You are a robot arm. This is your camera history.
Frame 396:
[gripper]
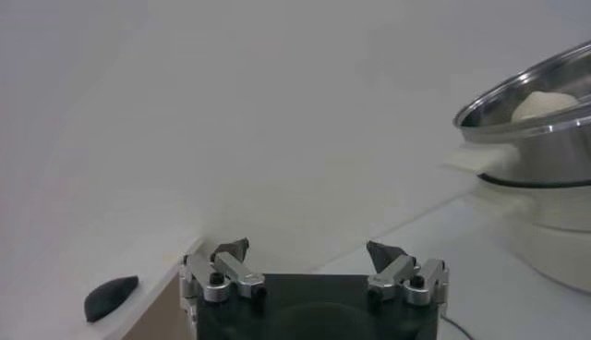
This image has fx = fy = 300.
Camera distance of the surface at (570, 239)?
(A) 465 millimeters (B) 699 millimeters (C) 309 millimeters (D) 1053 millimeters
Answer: C
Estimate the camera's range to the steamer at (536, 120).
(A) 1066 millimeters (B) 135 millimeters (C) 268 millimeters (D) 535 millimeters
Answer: C
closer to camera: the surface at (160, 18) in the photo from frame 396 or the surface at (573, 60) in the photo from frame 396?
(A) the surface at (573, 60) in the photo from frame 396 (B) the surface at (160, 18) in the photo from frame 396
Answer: A
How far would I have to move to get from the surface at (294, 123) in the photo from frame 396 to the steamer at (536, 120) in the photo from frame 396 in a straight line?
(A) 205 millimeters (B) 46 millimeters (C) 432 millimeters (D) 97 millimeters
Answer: C
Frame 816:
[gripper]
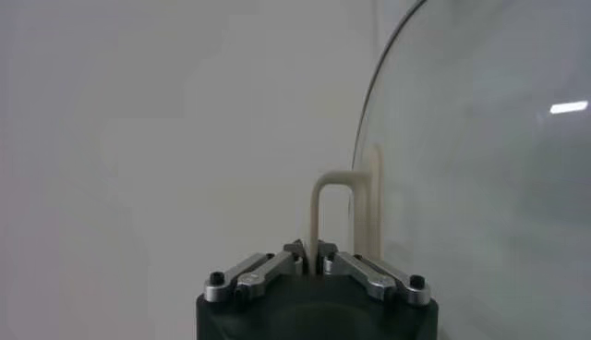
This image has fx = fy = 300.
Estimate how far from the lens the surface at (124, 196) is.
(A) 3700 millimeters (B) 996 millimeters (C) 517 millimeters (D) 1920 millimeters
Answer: C
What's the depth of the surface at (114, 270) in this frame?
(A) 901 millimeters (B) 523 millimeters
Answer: B
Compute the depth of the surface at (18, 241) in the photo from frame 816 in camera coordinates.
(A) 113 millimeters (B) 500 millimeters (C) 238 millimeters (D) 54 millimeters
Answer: B
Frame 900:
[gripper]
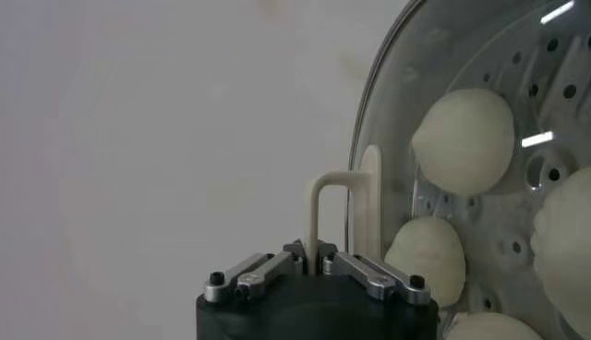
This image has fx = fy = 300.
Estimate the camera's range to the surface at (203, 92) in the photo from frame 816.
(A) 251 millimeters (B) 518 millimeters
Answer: B
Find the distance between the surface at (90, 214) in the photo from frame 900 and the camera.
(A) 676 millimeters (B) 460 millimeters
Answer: B
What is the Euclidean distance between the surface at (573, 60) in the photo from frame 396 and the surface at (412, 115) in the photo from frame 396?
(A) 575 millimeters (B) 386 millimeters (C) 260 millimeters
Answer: C
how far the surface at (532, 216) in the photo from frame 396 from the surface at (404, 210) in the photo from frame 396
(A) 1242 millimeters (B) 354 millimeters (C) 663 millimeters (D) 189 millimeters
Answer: B
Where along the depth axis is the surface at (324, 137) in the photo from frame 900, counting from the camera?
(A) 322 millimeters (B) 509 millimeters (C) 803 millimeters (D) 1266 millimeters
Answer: B
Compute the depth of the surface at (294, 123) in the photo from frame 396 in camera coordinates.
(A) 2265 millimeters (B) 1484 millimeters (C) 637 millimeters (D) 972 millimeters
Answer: C
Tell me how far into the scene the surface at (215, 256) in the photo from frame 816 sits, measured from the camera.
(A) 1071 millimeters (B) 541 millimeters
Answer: B
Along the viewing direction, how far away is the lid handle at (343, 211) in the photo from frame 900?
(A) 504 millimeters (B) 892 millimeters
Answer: A
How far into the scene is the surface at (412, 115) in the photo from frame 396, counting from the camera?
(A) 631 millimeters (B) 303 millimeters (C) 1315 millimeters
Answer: A
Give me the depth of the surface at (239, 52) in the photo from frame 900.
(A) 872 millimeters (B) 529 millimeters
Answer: B
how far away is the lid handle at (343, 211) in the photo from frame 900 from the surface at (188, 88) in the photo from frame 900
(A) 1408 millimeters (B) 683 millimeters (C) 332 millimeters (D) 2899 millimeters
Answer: C
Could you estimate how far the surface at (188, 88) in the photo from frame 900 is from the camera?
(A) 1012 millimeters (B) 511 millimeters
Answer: B
